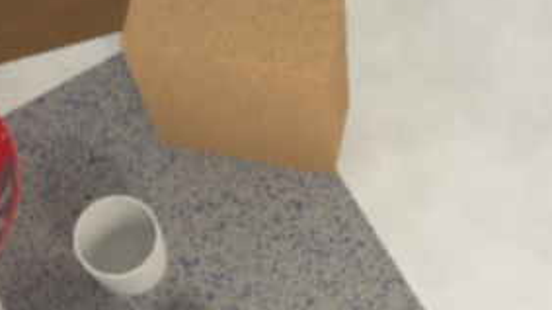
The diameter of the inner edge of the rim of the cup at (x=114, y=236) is 5 centimetres.
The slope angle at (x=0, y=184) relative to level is 54 deg.
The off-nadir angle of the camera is 19 deg.
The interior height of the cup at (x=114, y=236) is 6 centimetres.
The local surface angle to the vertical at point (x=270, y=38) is 90 deg.
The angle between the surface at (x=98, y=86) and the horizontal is 0 deg.
